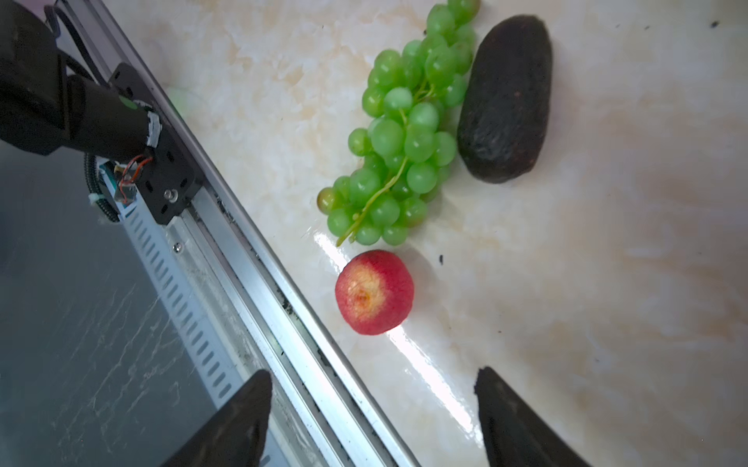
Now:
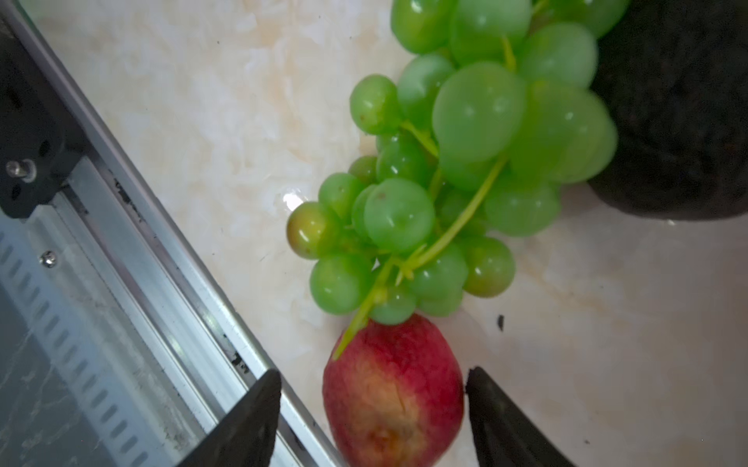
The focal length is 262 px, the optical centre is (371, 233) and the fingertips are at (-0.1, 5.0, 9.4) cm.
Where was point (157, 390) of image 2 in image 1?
[235, 326]
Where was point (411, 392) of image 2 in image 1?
[376, 272]
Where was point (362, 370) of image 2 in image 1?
[353, 267]
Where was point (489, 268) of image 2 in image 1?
[413, 211]
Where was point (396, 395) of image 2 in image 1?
[368, 273]
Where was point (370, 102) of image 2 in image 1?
[357, 141]
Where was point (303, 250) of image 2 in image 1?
[324, 210]
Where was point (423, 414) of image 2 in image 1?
[382, 282]
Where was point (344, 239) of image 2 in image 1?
[343, 204]
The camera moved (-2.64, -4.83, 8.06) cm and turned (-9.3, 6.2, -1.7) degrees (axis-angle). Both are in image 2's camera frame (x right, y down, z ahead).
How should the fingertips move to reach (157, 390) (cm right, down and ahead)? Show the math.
In image 1: (235, 326)
Lens distortion: small
With the camera's turn undone = (235, 326) rotated by (9.3, -6.2, 1.7) degrees = (201, 280)
Disparity in y = 280 - 390 = -110 px
Pixels from centre = 280 - 233 = 47 px
Depth = (focal length * move down - pixels from centre * move ahead) / disparity = (262 * (-4.83) - 47 * 8.06) / (-110) = (-1265.46 - 378.82) / (-110) = -1644.28 / (-110) = 14.9 cm
Right of the camera ~ -12.2 cm
Down from the camera ~ 8.3 cm
Offset = (right, down, depth) - fingertips = (-12.2, 8.3, 14.9) - (-0.1, 5.0, 9.4) = (-12.1, 3.3, 5.5) cm
Would the fingertips close on that exact spot? no
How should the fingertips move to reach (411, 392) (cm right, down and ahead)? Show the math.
In image 1: (376, 272)
Lens distortion: small
With the camera's turn undone = (376, 272) rotated by (9.3, -6.2, 1.7) degrees = (347, 229)
Disparity in y = 229 - 392 = -163 px
Pixels from centre = 229 - 233 = -4 px
Depth = (focal length * move down - pixels from centre * move ahead) / disparity = (262 * (-4.83) - (-4) * 8.06) / (-163) = (-1265.46 - (-32.24)) / (-163) = -1233.22 / (-163) = 7.6 cm
Right of the camera ~ 1.2 cm
Down from the camera ~ 4.3 cm
Offset = (right, down, depth) - fingertips = (1.2, 4.3, 7.6) - (-0.1, 5.0, 9.4) = (1.3, -0.7, -1.8) cm
Would the fingertips close on that exact spot? maybe
